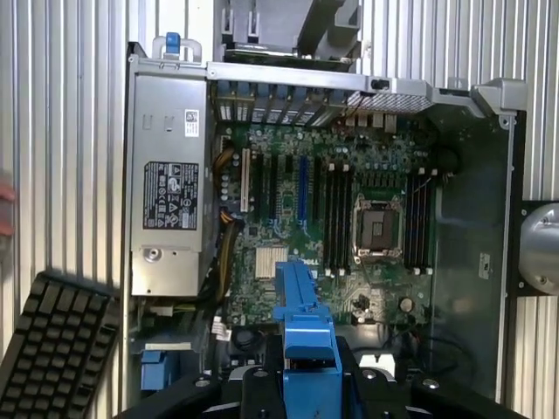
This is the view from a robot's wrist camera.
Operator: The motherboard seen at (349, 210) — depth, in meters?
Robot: 0.501
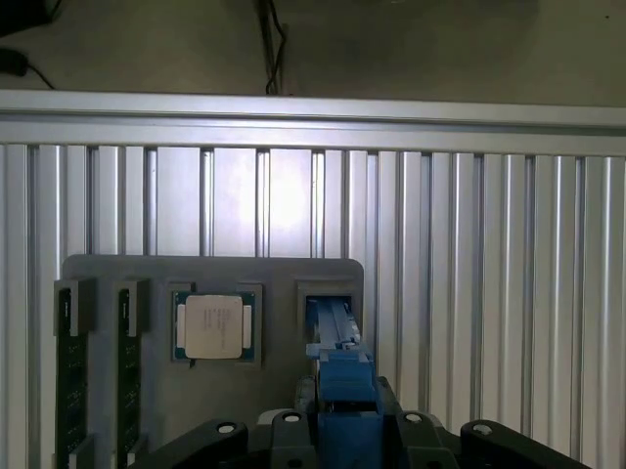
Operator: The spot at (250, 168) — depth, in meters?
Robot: 0.276
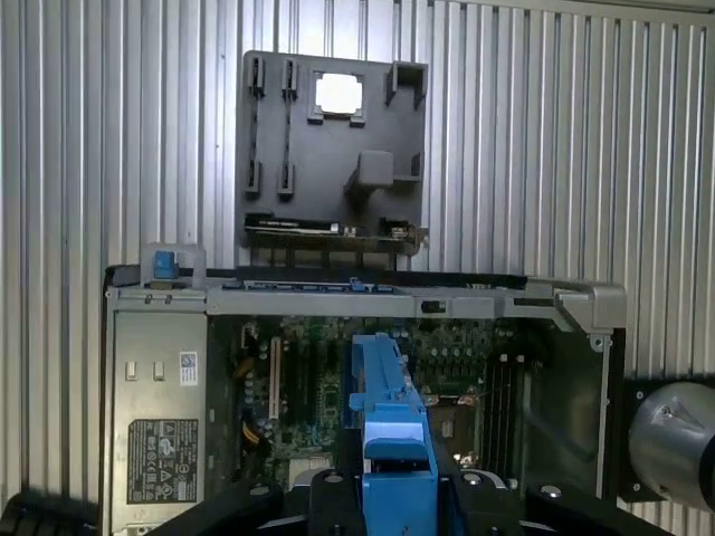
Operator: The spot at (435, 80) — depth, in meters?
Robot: 0.515
